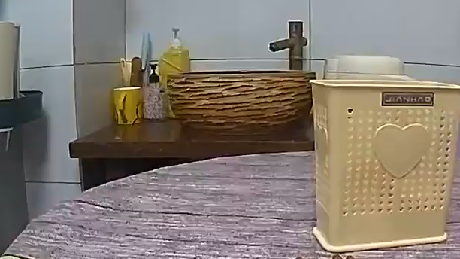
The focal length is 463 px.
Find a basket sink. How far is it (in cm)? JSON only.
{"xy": [238, 102], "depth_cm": 103.8}
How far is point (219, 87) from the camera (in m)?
1.032
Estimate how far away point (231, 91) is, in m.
1.030
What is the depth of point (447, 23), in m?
1.370
